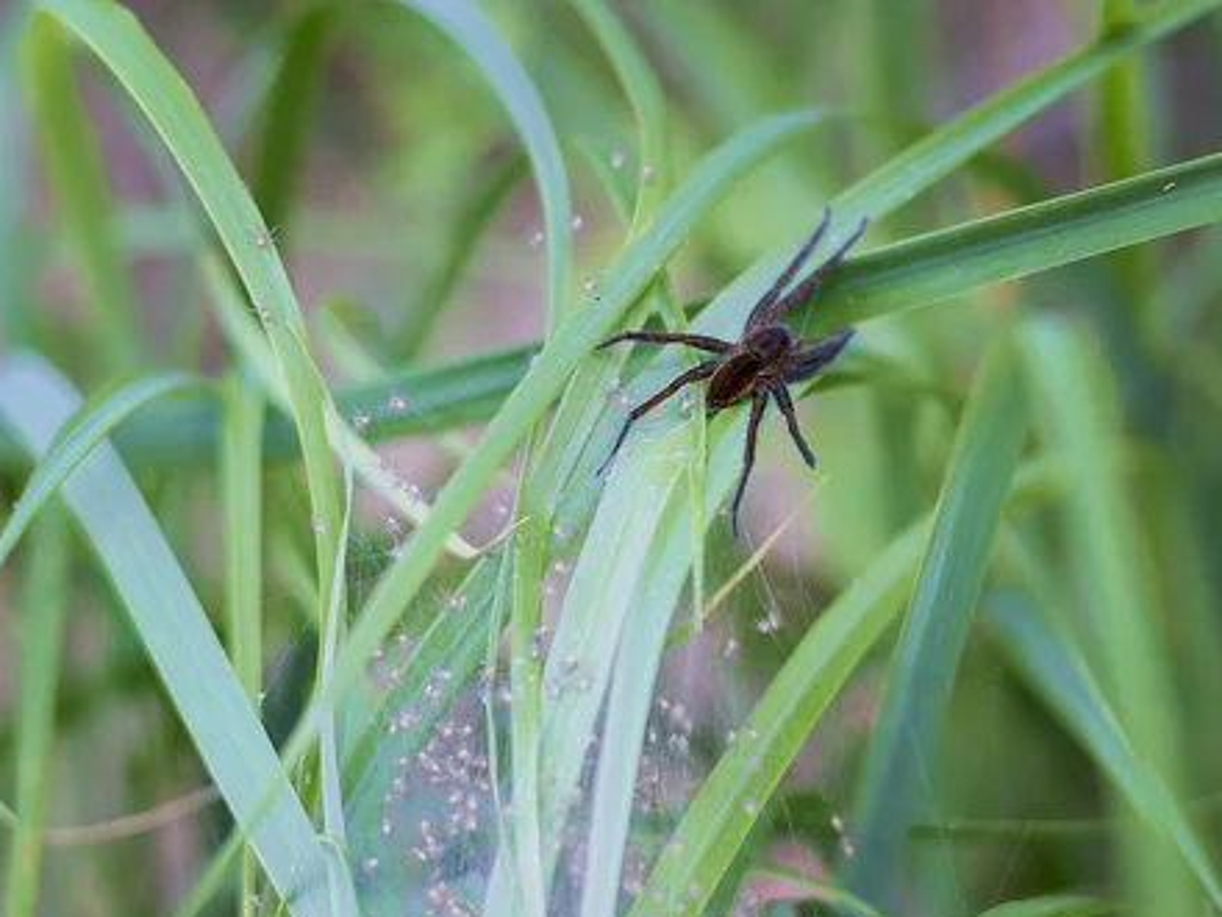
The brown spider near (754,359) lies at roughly 316 millimetres from the camera.
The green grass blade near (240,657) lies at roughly 320 millimetres from the camera.
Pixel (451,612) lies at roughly 301 millimetres from the camera.
